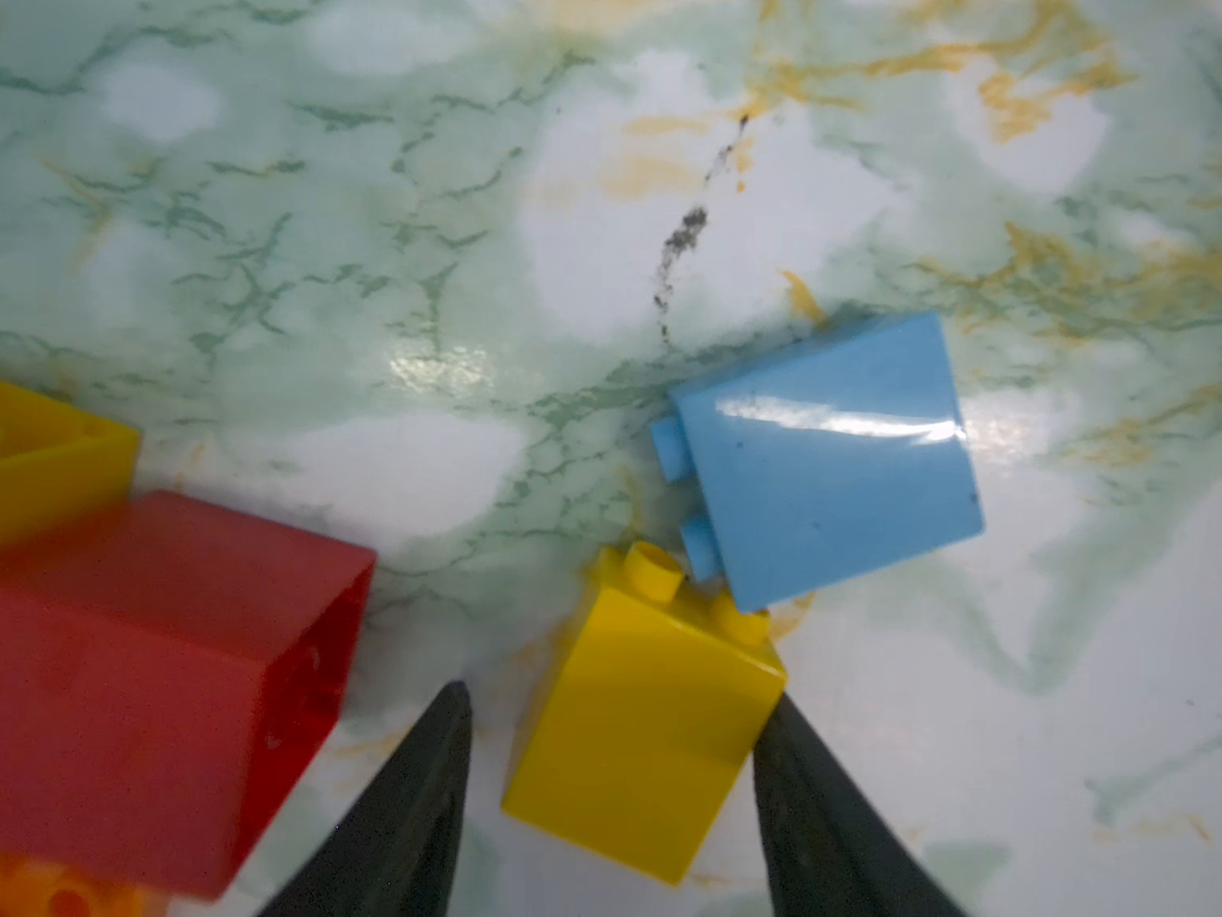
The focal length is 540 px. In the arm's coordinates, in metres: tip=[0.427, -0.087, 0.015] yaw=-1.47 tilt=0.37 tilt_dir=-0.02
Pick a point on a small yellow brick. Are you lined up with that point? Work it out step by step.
Small yellow brick: pixel (637, 730)
Spot straight below the gripper: (601, 711)
Gap right in the image ≈ 0.005 m
Gap up in the image ≈ 0.008 m, after correcting for the viewing angle (in raw pixels, the point is below the landing spot)
Image right, in the arm's axes = (cos(yaw), sin(yaw)) = (cos(-1.47), sin(-1.47)) = (0.101, -0.995)
Image up, in the arm's axes = (-sin(yaw), cos(yaw)) = (0.995, 0.101)
Move = gap right * image right + gap up * image up = 0.005 * (0.101, -0.995) + 0.008 * (0.995, 0.101) = (0.008, -0.004) m
New position = tip + move = (0.427, -0.087) + (0.008, -0.004) = (0.435, -0.091) m
Length of the move = sqrt(0.008^2 + (-0.004)^2) = 0.009 m
Lined up (within 0.02 m)? 0.009 < 0.02, so yes
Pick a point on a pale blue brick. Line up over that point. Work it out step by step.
Pale blue brick: pixel (822, 461)
Spot straight below the gripper: (601, 711)
Gap right in the image ≈ 0.031 m
Gap up in the image ≈ 0.044 m
Image right, in the arm's axes = (cos(yaw), sin(yaw)) = (cos(-1.47), sin(-1.47)) = (0.101, -0.995)
Image up, in the arm's axes = (-sin(yaw), cos(yaw)) = (0.995, 0.101)
Move = gap right * image right + gap up * image up = 0.031 * (0.101, -0.995) + 0.044 * (0.995, 0.101) = (0.047, -0.026) m
New position = tip + move = (0.427, -0.087) + (0.047, -0.026) = (0.474, -0.113) m
Length of the move = sqrt(0.047^2 + (-0.026)^2) = 0.054 m
Already lined up (within 0.02 m)? 0.054 >= 0.02, so no
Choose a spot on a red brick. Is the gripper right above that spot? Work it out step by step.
Red brick: pixel (132, 678)
Spot straight below the gripper: (601, 711)
Gap right in the image ≈ -0.059 m
Gap up in the image ≈ 0.022 m
Image right, in the arm's axes = (cos(yaw), sin(yaw)) = (cos(-1.47), sin(-1.47)) = (0.101, -0.995)
Image up, in the arm's axes = (-sin(yaw), cos(yaw)) = (0.995, 0.101)
Move = gap right * image right + gap up * image up = -0.059 * (0.101, -0.995) + 0.022 * (0.995, 0.101) = (0.016, 0.061) m
New position = tip + move = (0.427, -0.087) + (0.016, 0.061) = (0.443, -0.026) m
Length of the move = sqrt(0.016^2 + 0.061^2) = 0.063 m
Lined up (within 0.02 m)? 0.063 >= 0.02, so no
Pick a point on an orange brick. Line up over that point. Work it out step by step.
Orange brick: pixel (16, 886)
Spot straight below the gripper: (601, 711)
Gap right in the image ≈ -0.096 m
Gap up in the image ≈ -0.021 m
Image right, in the arm's axes = (cos(yaw), sin(yaw)) = (cos(-1.47), sin(-1.47)) = (0.101, -0.995)
Image up, in the arm's axes = (-sin(yaw), cos(yaw)) = (0.995, 0.101)
Move = gap right * image right + gap up * image up = -0.096 * (0.101, -0.995) + (-0.021) * (0.995, 0.101) = (-0.031, 0.093) m
New position = tip + move = (0.427, -0.087) + (-0.031, 0.093) = (0.396, 0.006) m
Length of the move = sqrt((-0.031)^2 + 0.093^2) = 0.098 m
Already lined up (within 0.02 m)? 0.098 >= 0.02, so no
